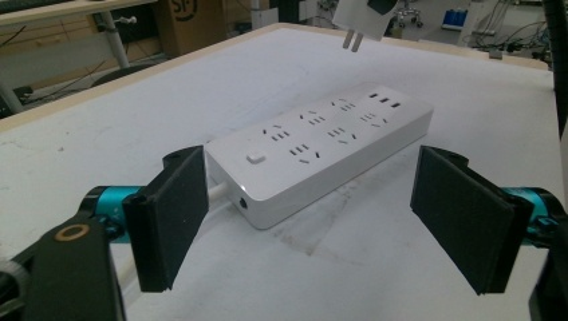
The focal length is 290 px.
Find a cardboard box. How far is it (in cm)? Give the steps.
Location: (190, 19)
Edges: (158, 29), (224, 21)
Apparent span = √((224 - 158)² + (29 - 21)²) = 66 px
Physical span ≈ 57.6 cm
Distance from the camera = focal length · physical span / apparent span = 290 · 57.6 / 66 = 253.1 cm
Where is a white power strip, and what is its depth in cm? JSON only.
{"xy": [287, 159], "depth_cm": 22.5}
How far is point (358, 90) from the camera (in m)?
0.32
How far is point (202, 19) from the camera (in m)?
2.45
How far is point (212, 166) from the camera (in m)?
0.24
